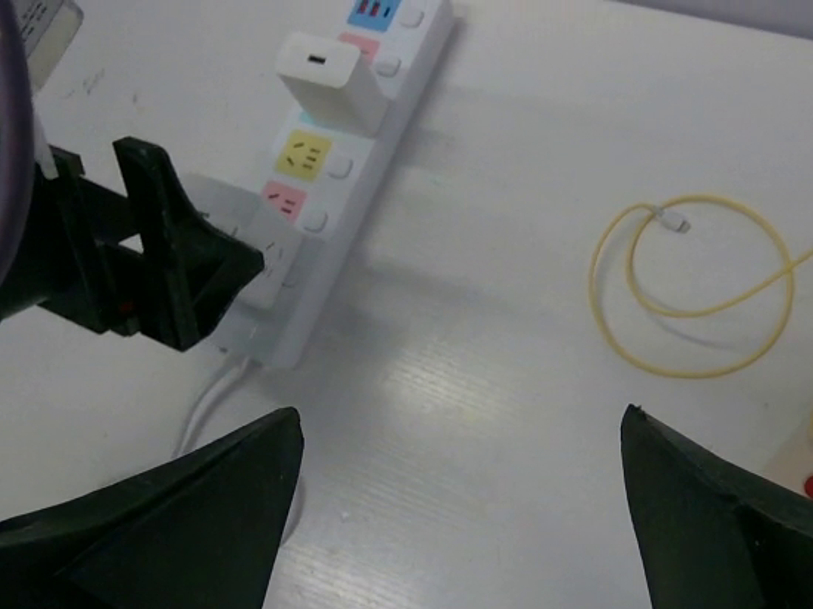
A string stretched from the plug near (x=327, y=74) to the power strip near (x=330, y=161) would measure 6.3 cm.
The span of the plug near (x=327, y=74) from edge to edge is 7.1 cm.
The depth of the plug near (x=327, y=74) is 35.6 cm.
